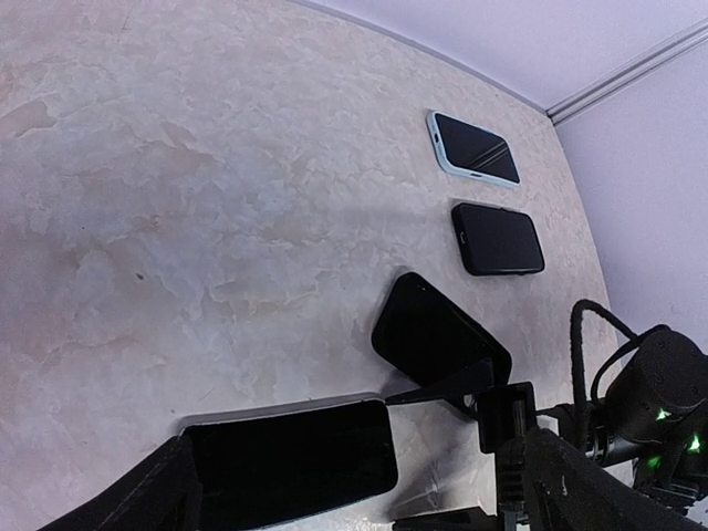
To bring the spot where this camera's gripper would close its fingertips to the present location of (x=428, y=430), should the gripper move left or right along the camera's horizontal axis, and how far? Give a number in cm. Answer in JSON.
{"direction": "right", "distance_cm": 5.8}

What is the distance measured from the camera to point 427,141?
40.1 centimetres

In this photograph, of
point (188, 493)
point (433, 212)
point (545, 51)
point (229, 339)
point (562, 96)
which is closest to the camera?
point (188, 493)

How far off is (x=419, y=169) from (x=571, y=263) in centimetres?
30.9

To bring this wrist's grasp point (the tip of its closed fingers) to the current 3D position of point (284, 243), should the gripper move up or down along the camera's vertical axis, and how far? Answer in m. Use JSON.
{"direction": "up", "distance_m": 0.066}

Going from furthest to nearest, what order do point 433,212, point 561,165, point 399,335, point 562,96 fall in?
point 562,96 > point 561,165 > point 433,212 > point 399,335

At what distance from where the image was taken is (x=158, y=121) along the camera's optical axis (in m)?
0.24

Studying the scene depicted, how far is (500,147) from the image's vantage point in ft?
1.54

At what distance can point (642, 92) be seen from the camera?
562mm

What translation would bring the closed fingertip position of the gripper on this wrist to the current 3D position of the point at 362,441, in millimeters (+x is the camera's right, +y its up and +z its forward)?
(4, -71, 159)

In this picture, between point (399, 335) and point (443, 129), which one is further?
point (443, 129)

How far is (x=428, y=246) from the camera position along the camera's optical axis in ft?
1.16

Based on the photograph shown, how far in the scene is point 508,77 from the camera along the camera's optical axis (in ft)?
1.94

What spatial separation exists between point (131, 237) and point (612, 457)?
0.36 meters

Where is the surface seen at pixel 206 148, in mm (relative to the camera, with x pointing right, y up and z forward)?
(-106, 84, 256)

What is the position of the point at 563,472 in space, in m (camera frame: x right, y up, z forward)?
(0.049, -0.048, 0.073)

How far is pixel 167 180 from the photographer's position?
9.23 inches

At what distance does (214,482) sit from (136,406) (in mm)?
63

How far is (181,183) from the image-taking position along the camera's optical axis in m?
0.24

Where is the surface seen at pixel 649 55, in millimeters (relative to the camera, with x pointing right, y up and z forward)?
(557, 398, 513)

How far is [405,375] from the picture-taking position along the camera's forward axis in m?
0.30

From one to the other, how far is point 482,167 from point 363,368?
0.28 meters

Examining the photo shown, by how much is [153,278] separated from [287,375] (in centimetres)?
10.5

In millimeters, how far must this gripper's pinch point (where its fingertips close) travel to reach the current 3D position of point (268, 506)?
157

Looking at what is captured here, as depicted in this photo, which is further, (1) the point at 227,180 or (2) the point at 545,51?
(2) the point at 545,51

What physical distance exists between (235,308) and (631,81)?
80.4 centimetres
